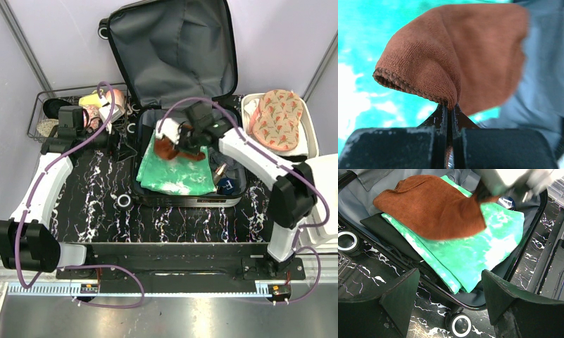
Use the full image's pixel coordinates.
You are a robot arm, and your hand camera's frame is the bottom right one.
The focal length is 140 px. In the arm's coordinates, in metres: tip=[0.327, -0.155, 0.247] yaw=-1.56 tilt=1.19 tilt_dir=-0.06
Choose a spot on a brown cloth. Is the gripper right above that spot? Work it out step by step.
Brown cloth: pixel (433, 207)
Where the gripper would land: (438, 285)
Gap right in the image ≈ -0.020 m
Gap up in the image ≈ 0.183 m
Image right, in the arm's axes = (cos(yaw), sin(yaw)) = (cos(-1.56), sin(-1.56)) = (0.011, -1.000)
Image up, in the arm's axes = (-sin(yaw), cos(yaw)) = (1.000, 0.011)
Move = gap right × image right + gap up × image up = -0.020 × (0.011, -1.000) + 0.183 × (1.000, 0.011) = (0.183, 0.022) m
Target = tip + move = (0.327, -0.155) + (0.183, 0.022) = (0.510, -0.133) m
Length of the move = √(0.183² + 0.022²) = 0.184 m
Lined up (within 0.02 m)? 0.184 ≥ 0.02, so no
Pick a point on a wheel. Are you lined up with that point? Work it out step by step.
Wheel: pixel (461, 325)
Where the gripper would land: (438, 285)
Gap right in the image ≈ 0.058 m
Gap up in the image ≈ -0.085 m
Image right, in the arm's axes = (cos(yaw), sin(yaw)) = (cos(-1.56), sin(-1.56)) = (0.011, -1.000)
Image up, in the arm's axes = (-sin(yaw), cos(yaw)) = (1.000, 0.011)
Move = gap right × image right + gap up × image up = 0.058 × (0.011, -1.000) + (-0.085) × (1.000, 0.011) = (-0.084, -0.059) m
Target = tip + move = (0.327, -0.155) + (-0.084, -0.059) = (0.243, -0.214) m
Length of the move = √((-0.084)² + (-0.059)²) = 0.103 m
Lined up (within 0.02 m)? 0.103 ≥ 0.02, so no
